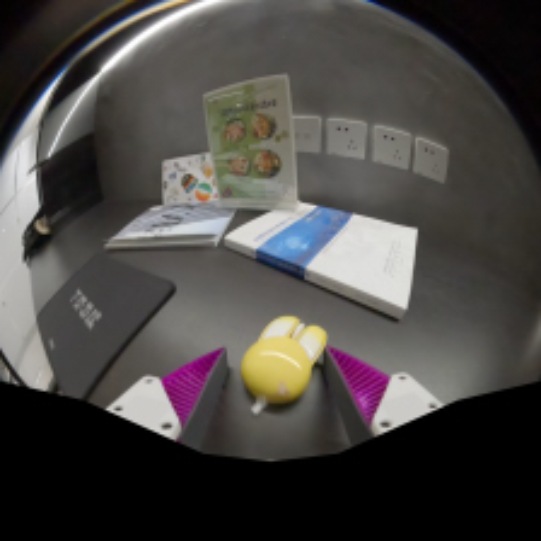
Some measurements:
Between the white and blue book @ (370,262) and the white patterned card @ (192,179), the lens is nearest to the white and blue book.
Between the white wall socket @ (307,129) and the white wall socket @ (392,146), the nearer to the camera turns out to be the white wall socket @ (392,146).
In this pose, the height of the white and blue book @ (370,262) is 3.3 centimetres.
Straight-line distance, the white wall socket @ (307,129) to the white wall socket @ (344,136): 8.3 centimetres.
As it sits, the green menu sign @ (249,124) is 30.0 centimetres tall.
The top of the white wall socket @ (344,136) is 22.7 centimetres above the tabletop.
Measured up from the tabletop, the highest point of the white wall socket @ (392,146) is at 22.6 centimetres.
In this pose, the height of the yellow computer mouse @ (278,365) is 5.0 centimetres.
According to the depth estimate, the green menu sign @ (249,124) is 36.8 centimetres from the camera.
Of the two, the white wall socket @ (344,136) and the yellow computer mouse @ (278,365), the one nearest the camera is the yellow computer mouse.
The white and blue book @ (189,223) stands 2.2 centimetres high.
